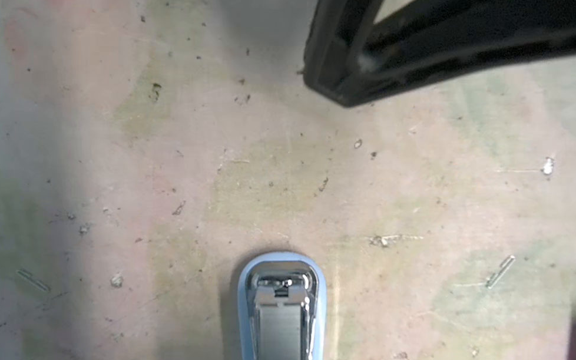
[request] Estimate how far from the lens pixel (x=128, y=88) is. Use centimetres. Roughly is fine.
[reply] 13 centimeters
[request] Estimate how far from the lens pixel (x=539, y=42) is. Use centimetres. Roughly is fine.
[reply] 7 centimeters
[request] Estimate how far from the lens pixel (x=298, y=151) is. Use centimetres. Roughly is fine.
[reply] 13 centimeters
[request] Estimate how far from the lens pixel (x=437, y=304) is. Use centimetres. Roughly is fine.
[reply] 13 centimeters
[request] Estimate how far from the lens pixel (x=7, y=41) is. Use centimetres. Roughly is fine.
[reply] 13 centimeters
